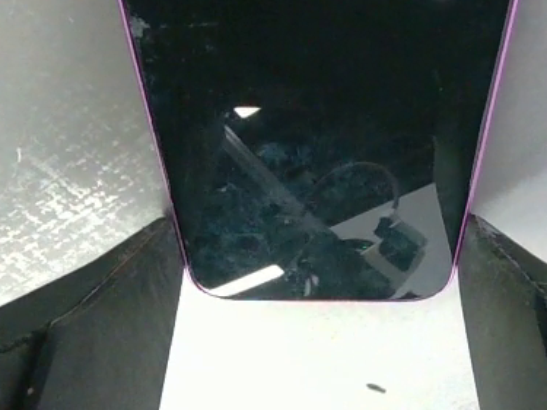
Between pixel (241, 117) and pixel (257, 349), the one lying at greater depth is pixel (257, 349).
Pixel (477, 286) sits 12 cm from the camera.
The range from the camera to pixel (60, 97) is 13 cm.
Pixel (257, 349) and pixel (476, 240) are 9 cm apart.
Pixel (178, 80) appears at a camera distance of 11 cm.
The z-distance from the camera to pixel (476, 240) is 13 cm.
